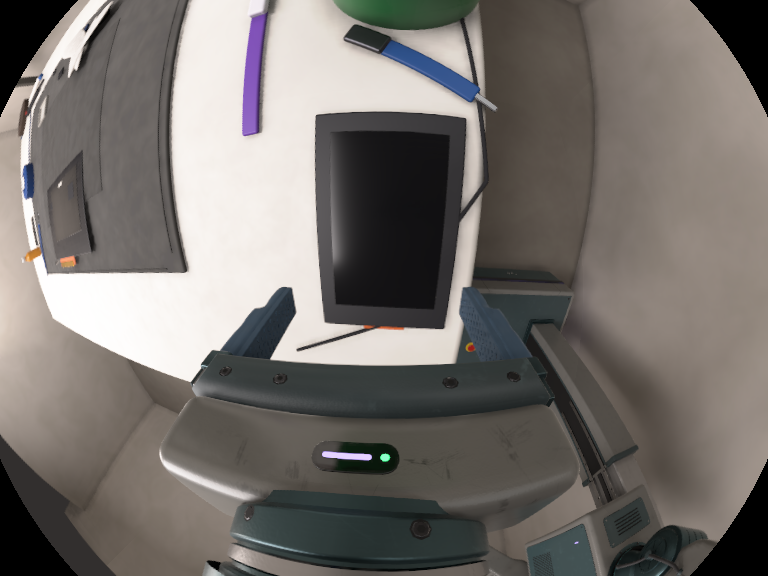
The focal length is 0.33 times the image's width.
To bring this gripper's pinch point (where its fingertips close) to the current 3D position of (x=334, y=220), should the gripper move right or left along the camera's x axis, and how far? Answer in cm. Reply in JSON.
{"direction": "left", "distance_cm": 5.6}

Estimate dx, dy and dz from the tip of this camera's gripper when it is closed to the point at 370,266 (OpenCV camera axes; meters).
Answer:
(-0.013, -0.036, 0.162)

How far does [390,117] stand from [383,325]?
10.94 inches

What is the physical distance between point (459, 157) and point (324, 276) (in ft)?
0.76

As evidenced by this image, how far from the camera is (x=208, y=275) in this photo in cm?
35.5

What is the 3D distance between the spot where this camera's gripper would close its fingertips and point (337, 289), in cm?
18.9

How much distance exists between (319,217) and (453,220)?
16.6cm

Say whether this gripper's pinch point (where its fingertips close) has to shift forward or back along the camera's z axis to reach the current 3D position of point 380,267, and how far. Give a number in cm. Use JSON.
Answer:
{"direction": "forward", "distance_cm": 16.2}

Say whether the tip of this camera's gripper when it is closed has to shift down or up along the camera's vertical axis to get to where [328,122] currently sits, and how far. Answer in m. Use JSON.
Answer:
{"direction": "up", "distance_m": 0.203}

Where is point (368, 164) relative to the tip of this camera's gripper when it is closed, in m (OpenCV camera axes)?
(-0.013, -0.152, 0.107)

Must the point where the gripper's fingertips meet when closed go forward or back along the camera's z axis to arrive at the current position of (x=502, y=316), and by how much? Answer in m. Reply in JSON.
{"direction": "back", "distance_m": 0.040}

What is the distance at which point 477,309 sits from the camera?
13.2cm

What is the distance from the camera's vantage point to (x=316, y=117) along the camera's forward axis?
0.25 m

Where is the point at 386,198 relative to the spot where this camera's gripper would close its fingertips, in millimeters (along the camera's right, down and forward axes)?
(8, -114, 124)

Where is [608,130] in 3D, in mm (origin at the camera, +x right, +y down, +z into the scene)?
(1013, -711, 657)

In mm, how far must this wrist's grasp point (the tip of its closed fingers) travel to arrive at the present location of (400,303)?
186

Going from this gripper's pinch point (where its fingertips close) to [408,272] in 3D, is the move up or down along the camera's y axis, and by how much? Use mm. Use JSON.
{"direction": "up", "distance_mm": 28}

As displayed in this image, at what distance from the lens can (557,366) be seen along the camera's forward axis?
695 mm

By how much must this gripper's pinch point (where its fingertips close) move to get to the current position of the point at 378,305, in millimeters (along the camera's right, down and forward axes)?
(-3, 16, 187)

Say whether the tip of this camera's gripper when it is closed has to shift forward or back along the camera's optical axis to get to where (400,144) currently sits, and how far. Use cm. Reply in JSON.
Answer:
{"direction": "forward", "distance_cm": 9.4}
